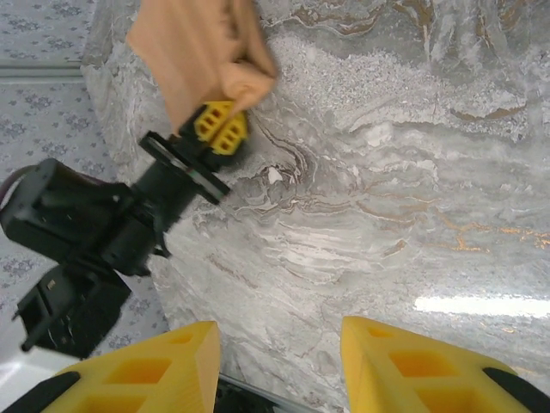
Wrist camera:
> Find the depth of the tan cloth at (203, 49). Roughly is fine.
36 cm
> Need to know: does aligning with the tan cloth require a leftward move of the jaws? Write 1 for yes and 0 for no.
1
> vertical offset, wrist-cam image, gripper line to the tan cloth
Roughly is fine.
7 cm up
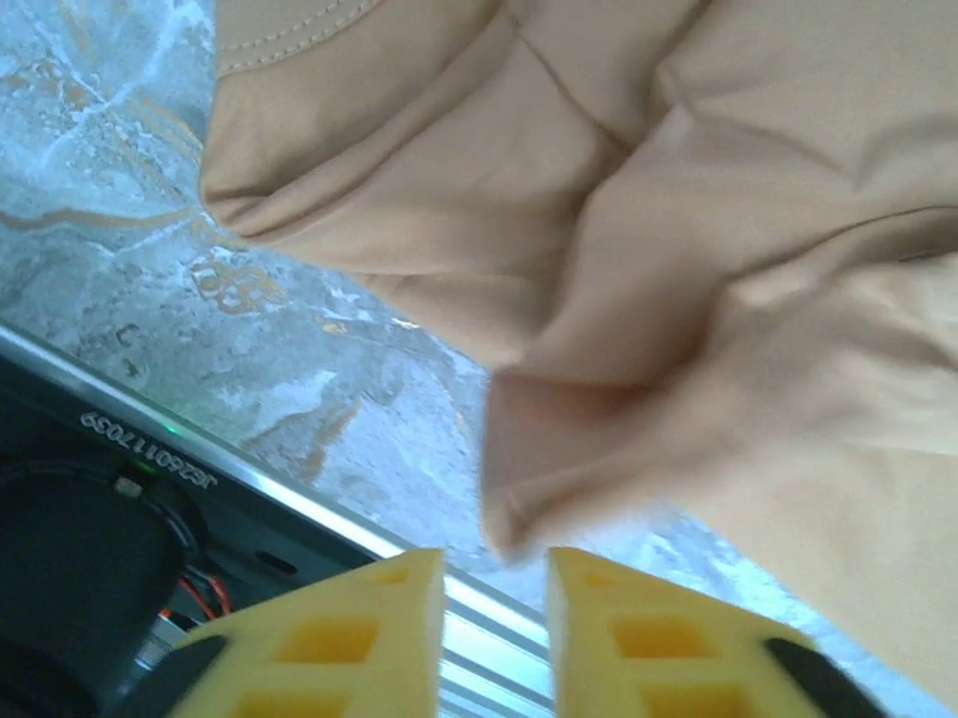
> Find the depth of the tan cloth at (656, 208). Roughly is fine.
13 cm
> Need to know: does aligning with the tan cloth require a leftward move of the jaws? Write 1 for yes and 0 for no.
0
> vertical offset, wrist-cam image, gripper line to the tan cloth
Roughly is fine.
5 cm up
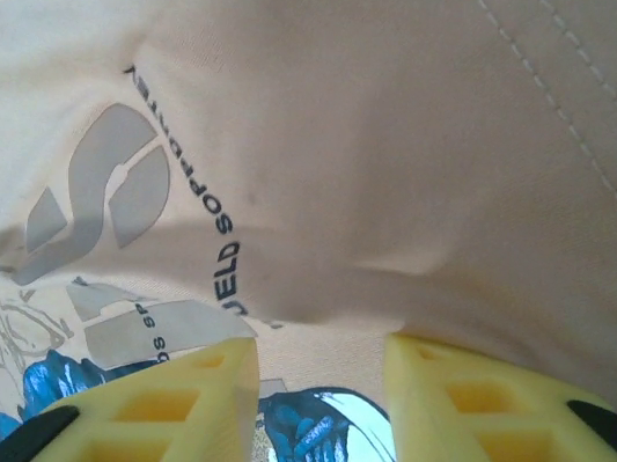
> Find the depth of the t-shirt at (316, 131). Roughly is fine.
10 cm
> vertical offset, wrist-cam image, gripper line to the t-shirt at (316, 131)
Roughly is fine.
4 cm up
